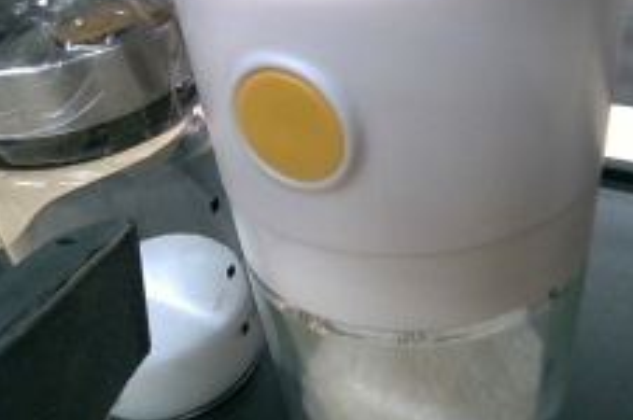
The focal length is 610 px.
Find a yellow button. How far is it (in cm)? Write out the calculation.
Position in the image: (287, 116)
Endpoints: (256, 74), (325, 176)
Size in the image = √((325 - 256)² + (176 - 74)²) = 123 px
Actual size ≈ 1.3 cm
Distance = focal length · actual size / size in the image = 610 · 1.3 / 123 = 6.4 cm
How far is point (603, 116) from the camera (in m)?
0.078
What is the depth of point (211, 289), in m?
0.154
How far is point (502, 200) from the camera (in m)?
0.072
